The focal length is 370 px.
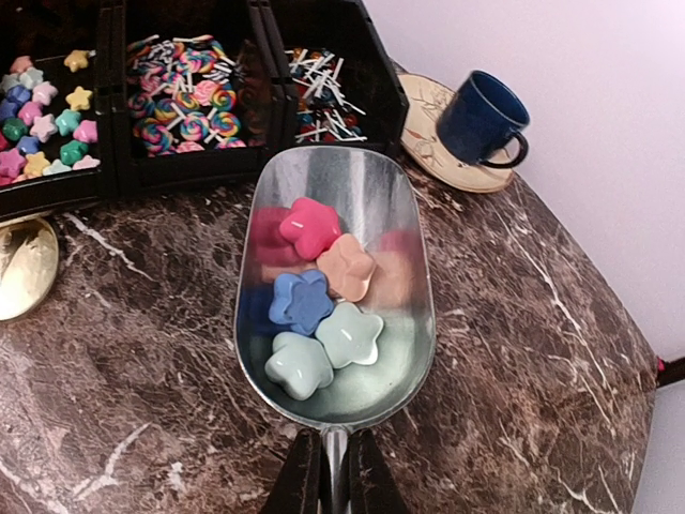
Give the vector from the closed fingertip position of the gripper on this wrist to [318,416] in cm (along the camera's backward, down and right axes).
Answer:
(-0.3, -0.8, -0.4)

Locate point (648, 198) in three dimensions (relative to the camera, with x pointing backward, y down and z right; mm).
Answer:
(-378, -83, 444)

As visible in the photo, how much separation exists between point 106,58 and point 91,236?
4.99 inches

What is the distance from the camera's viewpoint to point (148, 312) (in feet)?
0.73

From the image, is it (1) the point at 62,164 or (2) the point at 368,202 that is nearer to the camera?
(2) the point at 368,202

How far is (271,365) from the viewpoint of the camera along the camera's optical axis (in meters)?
0.10

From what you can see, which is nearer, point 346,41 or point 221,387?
point 221,387

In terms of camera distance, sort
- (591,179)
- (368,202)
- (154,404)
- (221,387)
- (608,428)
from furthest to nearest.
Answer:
(591,179)
(608,428)
(221,387)
(154,404)
(368,202)

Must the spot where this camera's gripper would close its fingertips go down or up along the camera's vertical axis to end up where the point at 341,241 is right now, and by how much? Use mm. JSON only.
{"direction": "up", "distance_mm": 58}

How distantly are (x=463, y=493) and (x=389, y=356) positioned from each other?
8.49 inches

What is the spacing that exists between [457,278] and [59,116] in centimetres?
38.0

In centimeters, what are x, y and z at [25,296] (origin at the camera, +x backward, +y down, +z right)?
(-18.8, 2.6, -20.9)

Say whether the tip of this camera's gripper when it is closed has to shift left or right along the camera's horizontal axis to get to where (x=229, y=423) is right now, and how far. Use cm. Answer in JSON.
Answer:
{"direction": "left", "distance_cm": 6.5}

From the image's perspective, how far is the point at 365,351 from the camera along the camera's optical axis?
0.11 metres

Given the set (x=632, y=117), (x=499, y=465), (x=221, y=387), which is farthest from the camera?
(x=632, y=117)

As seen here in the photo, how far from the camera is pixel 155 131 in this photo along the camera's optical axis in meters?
0.26

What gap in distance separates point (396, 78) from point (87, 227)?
11.30 inches

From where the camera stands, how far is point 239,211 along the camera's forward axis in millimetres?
283

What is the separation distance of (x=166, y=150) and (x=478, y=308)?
0.31m

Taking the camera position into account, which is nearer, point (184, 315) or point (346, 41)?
point (184, 315)

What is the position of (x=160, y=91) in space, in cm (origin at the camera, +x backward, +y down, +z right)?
(-26.8, -14.2, -14.8)

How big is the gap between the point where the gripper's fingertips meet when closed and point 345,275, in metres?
0.06

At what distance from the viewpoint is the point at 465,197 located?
0.40m

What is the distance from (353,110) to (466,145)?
138mm

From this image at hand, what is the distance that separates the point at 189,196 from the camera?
0.27 meters

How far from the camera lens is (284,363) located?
10.4 centimetres

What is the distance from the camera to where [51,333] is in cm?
18.8
